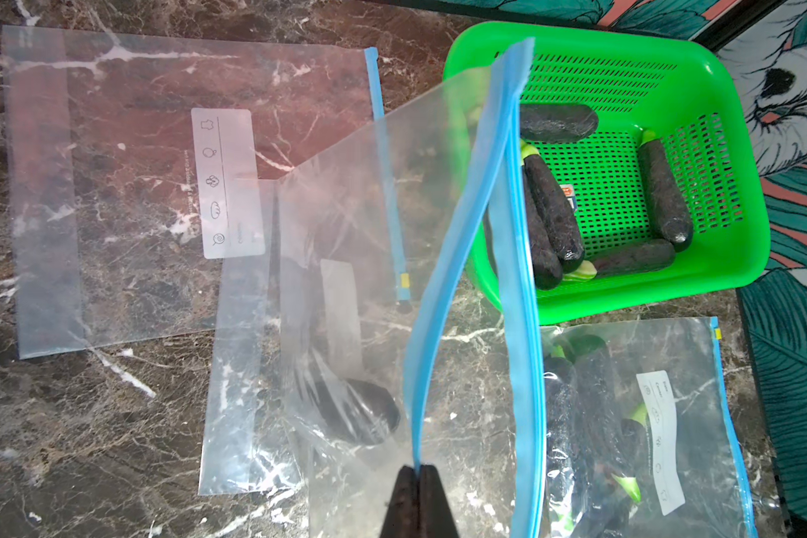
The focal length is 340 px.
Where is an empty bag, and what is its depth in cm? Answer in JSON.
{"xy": [153, 183], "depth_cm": 31.0}
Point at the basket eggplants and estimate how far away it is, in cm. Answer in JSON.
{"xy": [555, 208], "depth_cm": 38.5}
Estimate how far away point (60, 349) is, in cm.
27.7
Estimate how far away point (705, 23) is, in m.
0.563
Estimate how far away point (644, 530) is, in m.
0.373
